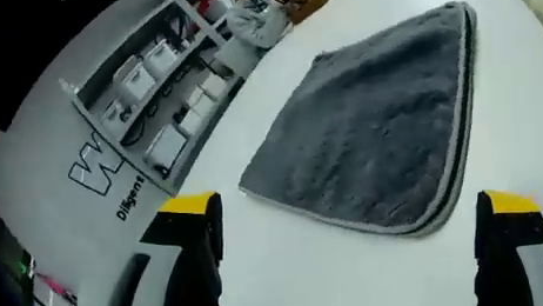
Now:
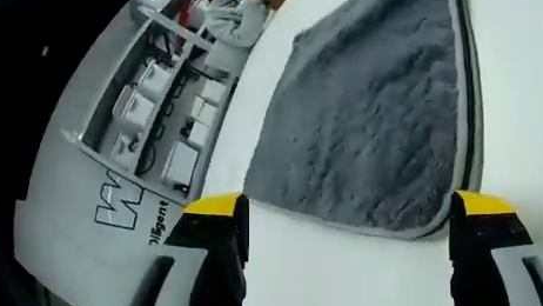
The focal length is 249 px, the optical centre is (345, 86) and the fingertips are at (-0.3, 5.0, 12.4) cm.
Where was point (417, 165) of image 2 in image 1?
[413, 177]
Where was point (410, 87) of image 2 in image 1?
[417, 120]
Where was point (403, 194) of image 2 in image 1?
[398, 198]
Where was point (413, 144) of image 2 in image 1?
[412, 161]
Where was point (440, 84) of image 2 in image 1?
[440, 121]
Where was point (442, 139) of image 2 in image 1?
[436, 160]
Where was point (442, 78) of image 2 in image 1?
[442, 117]
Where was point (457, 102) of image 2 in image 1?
[450, 137]
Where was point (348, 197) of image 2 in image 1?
[348, 198]
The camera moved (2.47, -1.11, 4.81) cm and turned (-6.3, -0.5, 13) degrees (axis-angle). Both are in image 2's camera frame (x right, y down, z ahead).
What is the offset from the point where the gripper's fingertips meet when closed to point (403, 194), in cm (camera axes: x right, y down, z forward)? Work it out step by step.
In image 1: (398, 198)
Lens distortion: noticeable, but triangulation still works here
Without the rotation = (398, 198) rotated by (6.3, 0.5, -13) degrees = (418, 153)
Parallax in y = 153 − 194 = -41 px
Pixels from centre = 153 − 86 = 67 px
Depth = (focal length × move down − pixels from centre × move ahead) ÷ parallax = (249 × (-1.11) − 67 × 4.81) ÷ (-41) = (-276.39 − 322.27) ÷ (-41) = -598.66 ÷ (-41) = 14.6 cm
Right of the camera ≈ 3.7 cm
Down from the camera ≈ 7.0 cm
Offset = (right, down, depth) − fingertips = (3.7, 7.0, 14.6) − (-0.3, 5.0, 12.4) = (4.0, 2.0, 2.2) cm
Between the fingers? no
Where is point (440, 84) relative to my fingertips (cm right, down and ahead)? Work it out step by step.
In image 1: (440, 121)
Lens distortion: too large to triangulate
Estimated depth ≈ 16.9 cm
Right of the camera ≈ 6.8 cm
Down from the camera ≈ -0.1 cm
Offset = (right, down, depth) − fingertips = (6.8, -0.1, 16.9) − (-0.3, 5.0, 12.4) = (7.1, -5.1, 4.5) cm
Between the fingers? no
